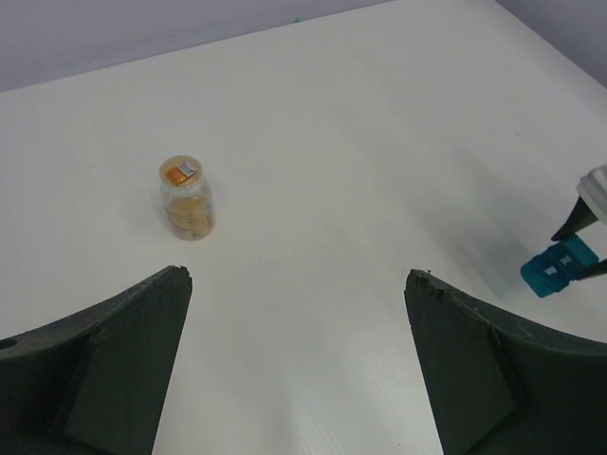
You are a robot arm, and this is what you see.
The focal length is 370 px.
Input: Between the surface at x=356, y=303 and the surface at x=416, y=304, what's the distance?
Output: about 27.7 centimetres
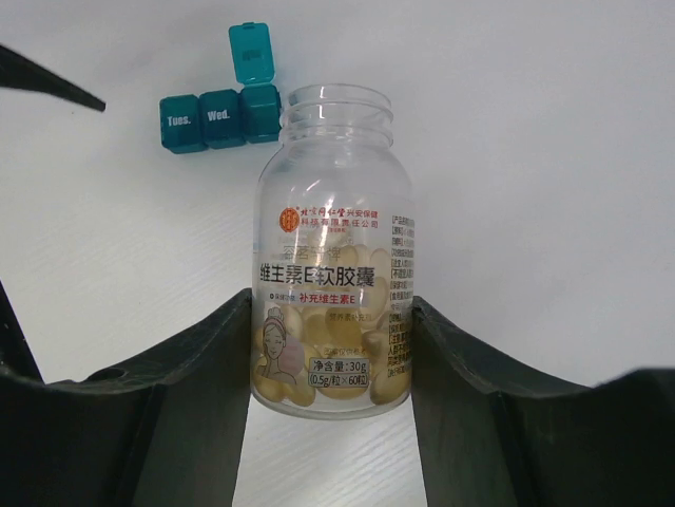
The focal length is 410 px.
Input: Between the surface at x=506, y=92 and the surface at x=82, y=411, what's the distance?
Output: about 34.5 centimetres
